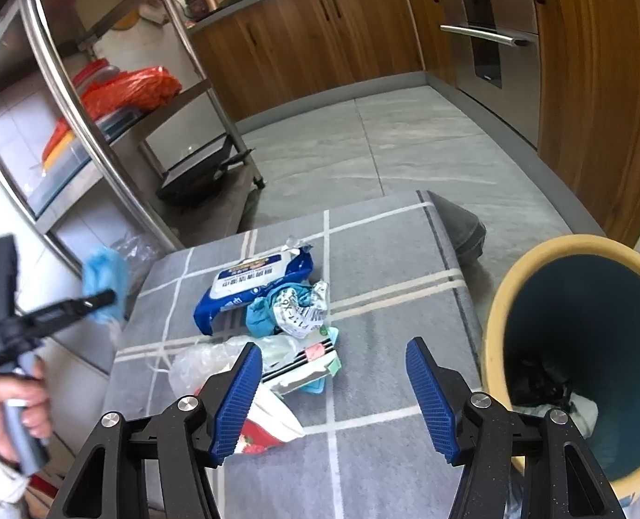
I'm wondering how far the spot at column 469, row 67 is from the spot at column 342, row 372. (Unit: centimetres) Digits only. 106.1
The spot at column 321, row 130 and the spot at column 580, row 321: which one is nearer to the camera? spot at column 580, row 321
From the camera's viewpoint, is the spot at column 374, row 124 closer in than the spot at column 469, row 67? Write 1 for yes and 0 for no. 0
